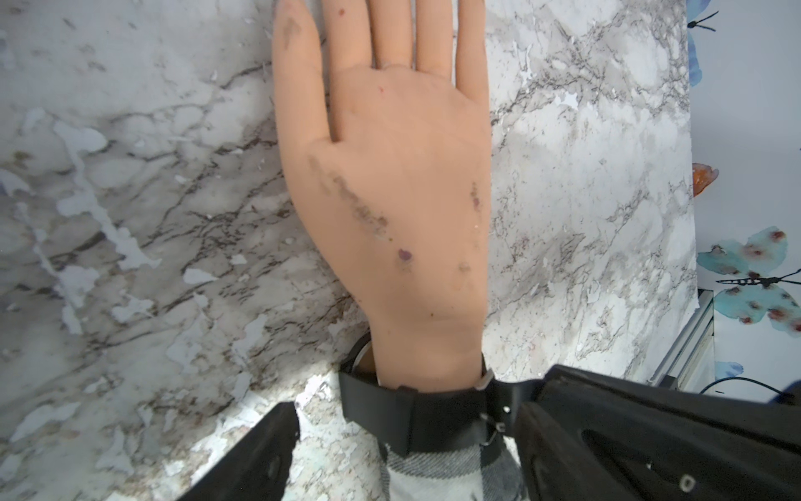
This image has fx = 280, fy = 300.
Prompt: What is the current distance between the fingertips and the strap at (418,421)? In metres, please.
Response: 0.013

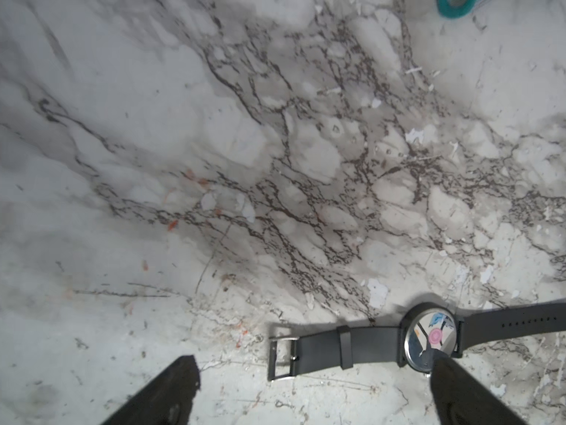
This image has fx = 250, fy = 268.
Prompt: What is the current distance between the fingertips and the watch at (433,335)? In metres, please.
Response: 0.098

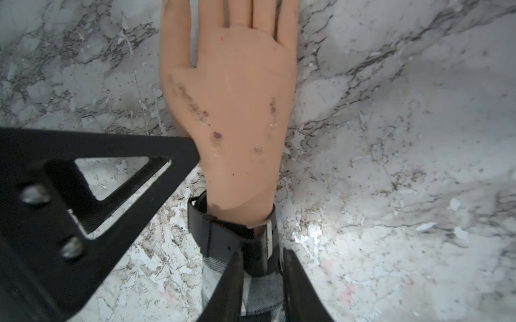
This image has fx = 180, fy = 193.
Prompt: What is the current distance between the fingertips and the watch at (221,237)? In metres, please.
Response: 0.028

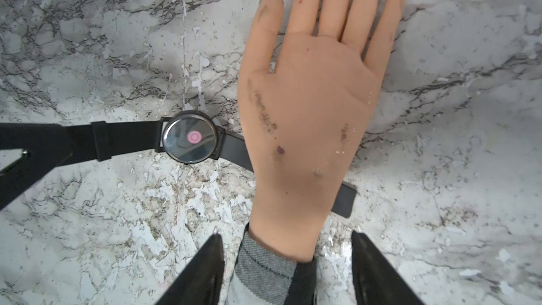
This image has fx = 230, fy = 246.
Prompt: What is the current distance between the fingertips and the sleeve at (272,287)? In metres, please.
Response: 0.047

